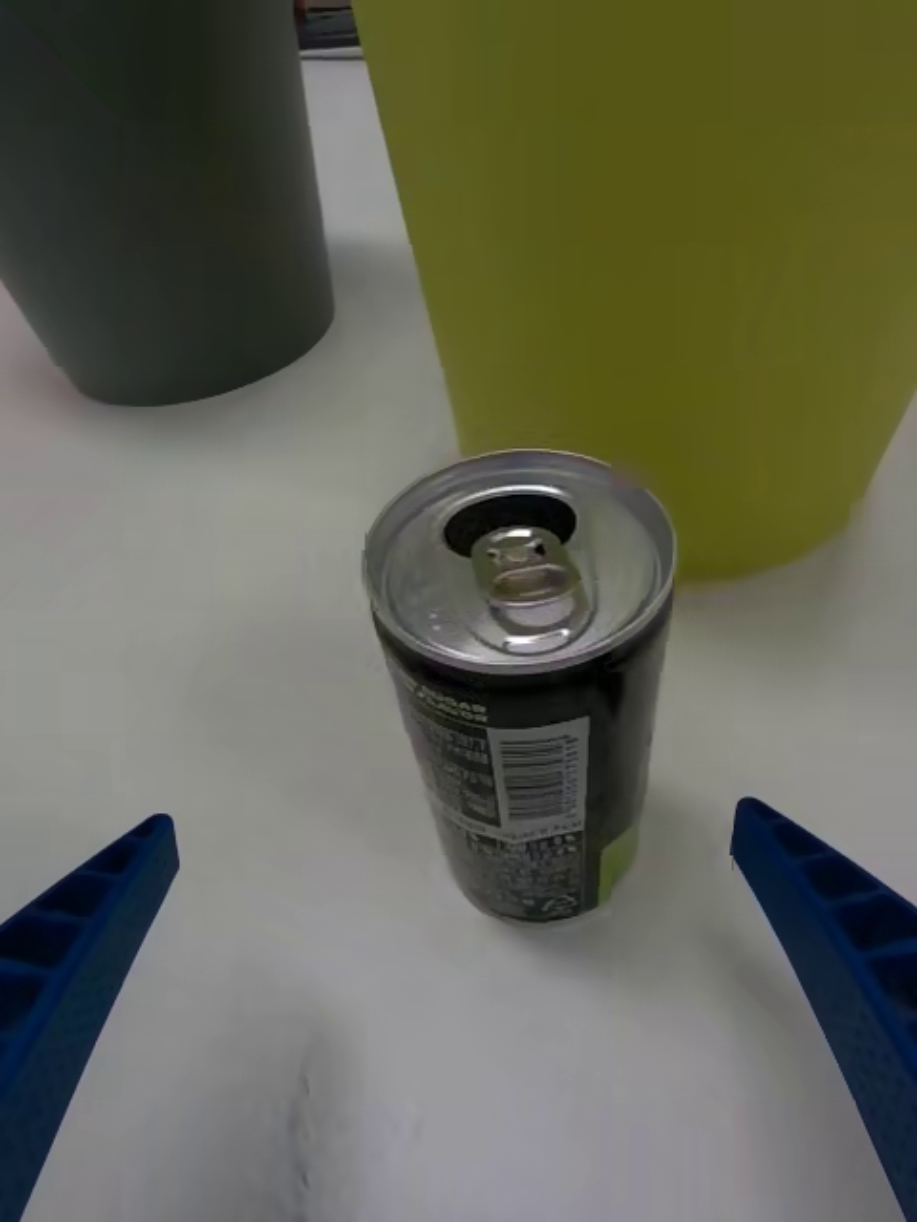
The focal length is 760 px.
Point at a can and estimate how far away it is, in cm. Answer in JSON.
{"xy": [522, 680], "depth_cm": 11.0}
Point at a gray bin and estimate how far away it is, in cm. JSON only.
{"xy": [165, 191], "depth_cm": 30.5}
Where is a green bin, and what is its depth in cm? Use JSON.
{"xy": [669, 247], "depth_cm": 16.9}
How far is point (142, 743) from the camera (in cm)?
23.1
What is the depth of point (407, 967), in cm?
17.7
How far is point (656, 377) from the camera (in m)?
0.197
